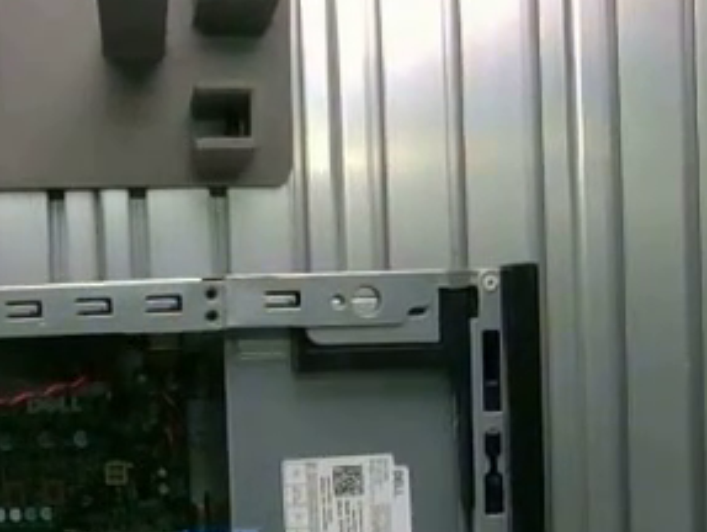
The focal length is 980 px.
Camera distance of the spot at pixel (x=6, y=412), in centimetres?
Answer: 43.4 cm
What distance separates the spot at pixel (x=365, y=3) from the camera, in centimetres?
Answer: 50.7 cm
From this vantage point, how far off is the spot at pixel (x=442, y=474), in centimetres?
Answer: 32.9 cm
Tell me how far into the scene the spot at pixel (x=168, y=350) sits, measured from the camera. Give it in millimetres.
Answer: 452 mm
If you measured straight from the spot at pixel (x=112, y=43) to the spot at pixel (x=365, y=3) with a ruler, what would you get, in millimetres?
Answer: 130 mm
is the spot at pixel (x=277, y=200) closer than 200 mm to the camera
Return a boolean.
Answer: False
